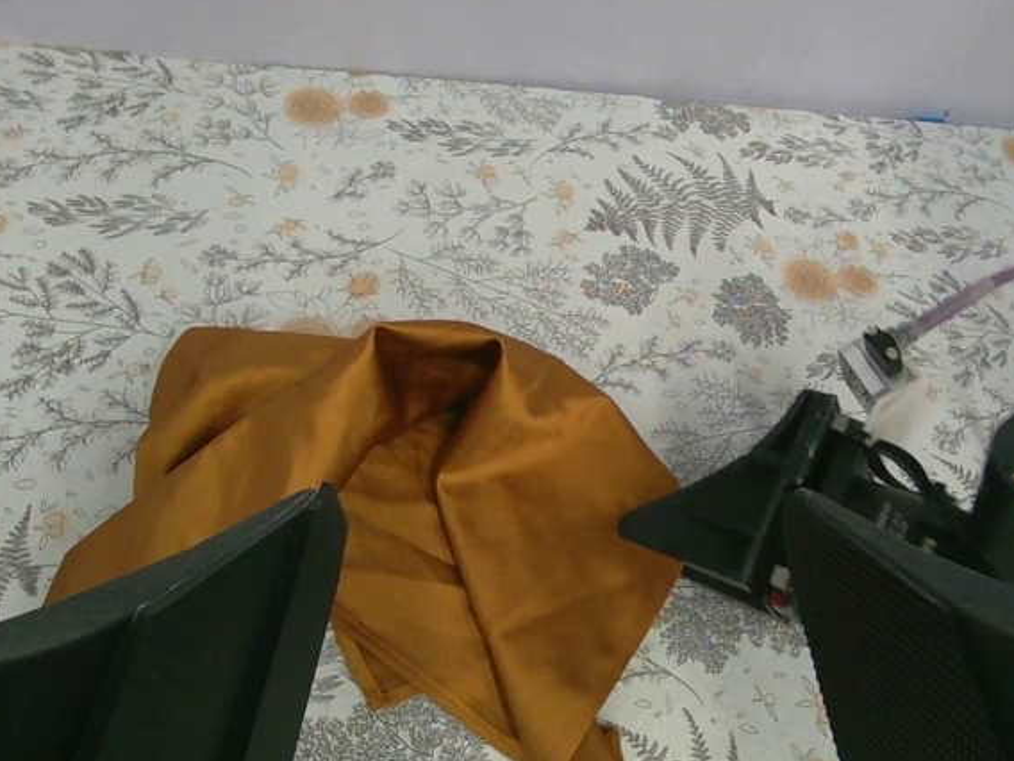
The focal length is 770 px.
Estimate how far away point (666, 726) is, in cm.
40.6
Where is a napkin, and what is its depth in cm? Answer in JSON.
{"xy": [434, 483], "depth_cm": 43.1}
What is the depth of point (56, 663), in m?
0.07
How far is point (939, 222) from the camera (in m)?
0.62
